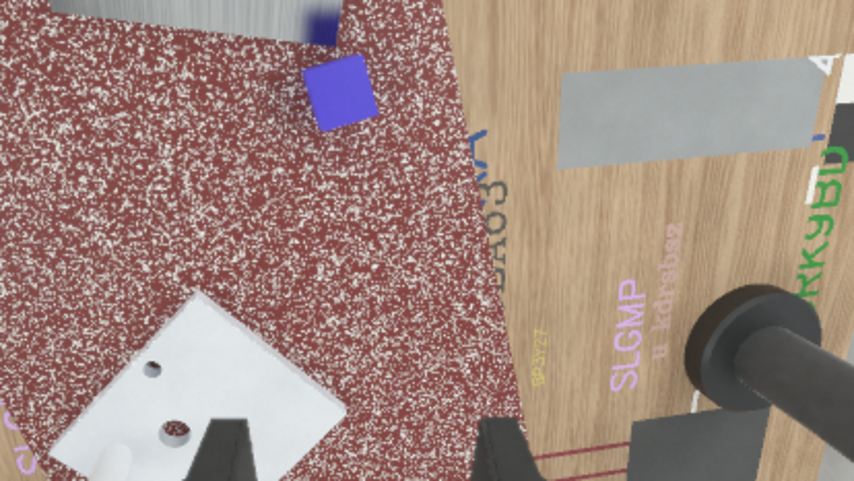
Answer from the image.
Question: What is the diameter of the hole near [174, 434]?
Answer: 0.019 m.

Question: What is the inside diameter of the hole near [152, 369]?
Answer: 0.011 m.

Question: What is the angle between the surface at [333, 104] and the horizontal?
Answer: 0 deg.

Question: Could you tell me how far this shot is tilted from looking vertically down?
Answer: 22 deg.

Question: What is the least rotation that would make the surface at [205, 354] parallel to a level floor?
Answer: 0 deg.

